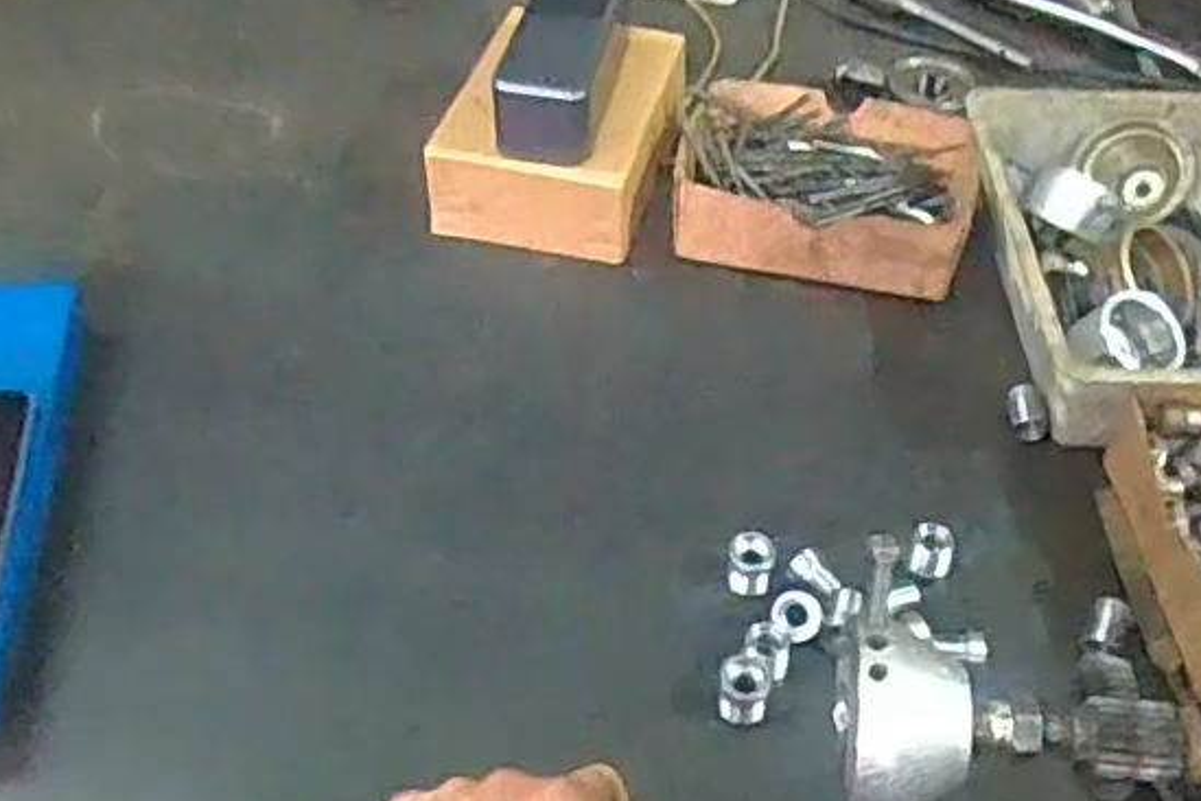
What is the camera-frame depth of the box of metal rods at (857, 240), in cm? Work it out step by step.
Edge pixels: (675, 162), (975, 212)
Real span across the line of sight ≈ 18.3 cm
Span in pixels = sqrt((975 - 675)^2 + (212 - 162)^2) = 304 px
Focal length ≈ 1230 px
Depth = focal length * real span / span in pixels = 1230 * 18.3 / 304 = 74.0 cm
